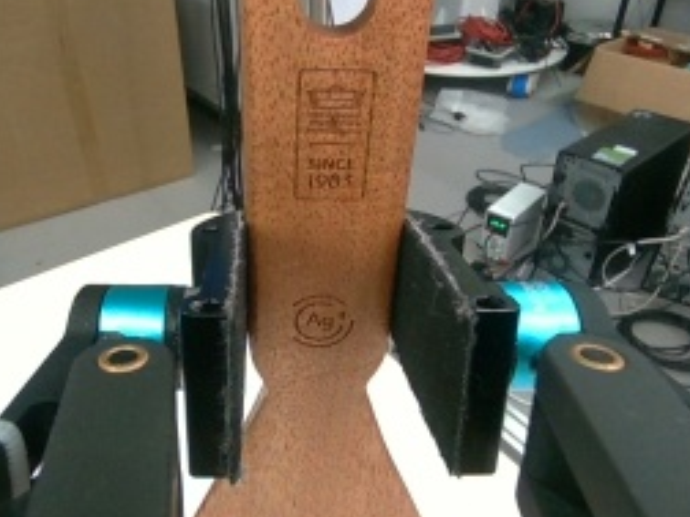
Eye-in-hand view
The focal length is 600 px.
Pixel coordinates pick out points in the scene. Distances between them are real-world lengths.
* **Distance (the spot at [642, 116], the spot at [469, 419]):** 1.87 metres
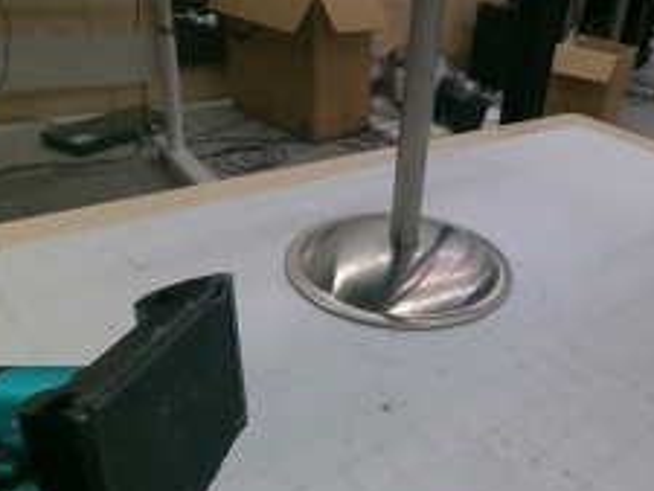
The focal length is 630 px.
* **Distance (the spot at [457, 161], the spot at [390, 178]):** 0.09 metres
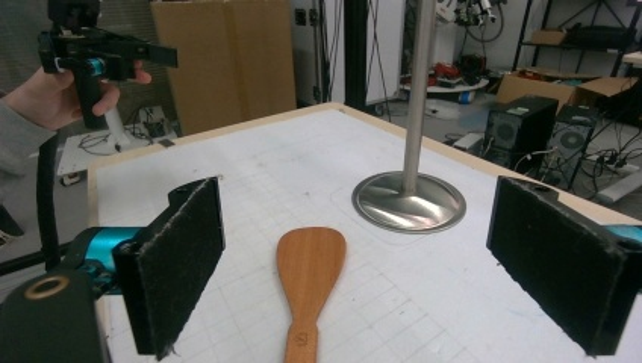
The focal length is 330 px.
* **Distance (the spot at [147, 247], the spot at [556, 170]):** 1.88 metres
